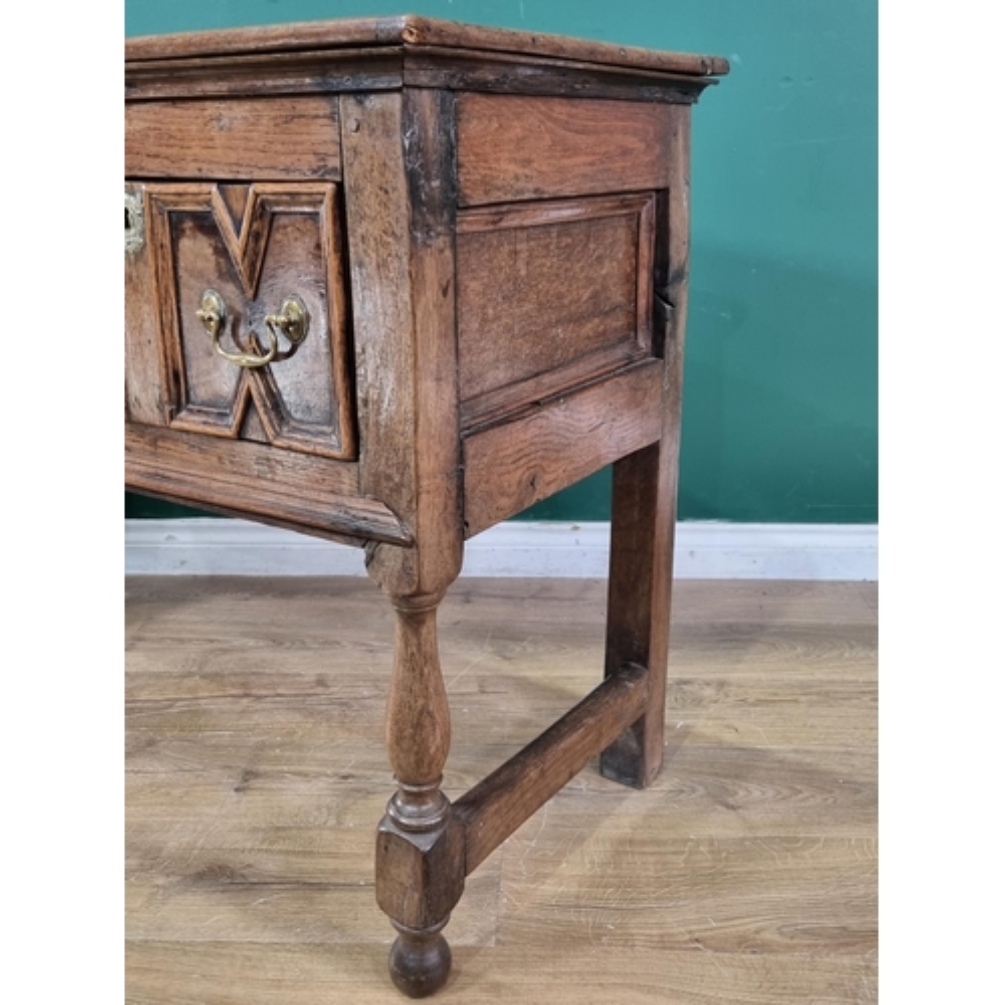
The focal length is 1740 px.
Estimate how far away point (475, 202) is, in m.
1.404
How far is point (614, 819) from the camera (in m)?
1.815
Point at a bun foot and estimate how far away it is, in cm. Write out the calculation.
Position in the image: (419, 961)
Edge pixels: (417, 997), (421, 931)
Apparent size = √((421 − 417)² + (997 − 931)²) = 66 px
Actual size ≈ 5.9 cm
Distance = focal length × actual size ÷ apparent size = 1740 × 5.9 ÷ 66 = 155.5 cm
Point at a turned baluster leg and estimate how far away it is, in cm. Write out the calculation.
Position in the image: (417, 807)
Edge pixels: (417, 597), (421, 995)
Apparent size = √((421 − 417)² + (995 − 597)²) = 398 px
Actual size ≈ 34.9 cm
Distance = focal length × actual size ÷ apparent size = 1740 × 34.9 ÷ 398 = 152.6 cm
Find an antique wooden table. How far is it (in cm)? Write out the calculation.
Position in the image: (423, 346)
Edge pixels: (350, 25), (447, 973)
Apparent size = √((447 − 350)² + (973 − 25)²) = 953 px
Actual size ≈ 79.8 cm
Distance = focal length × actual size ÷ apparent size = 1740 × 79.8 ÷ 953 = 145.7 cm
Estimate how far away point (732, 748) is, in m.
1.959
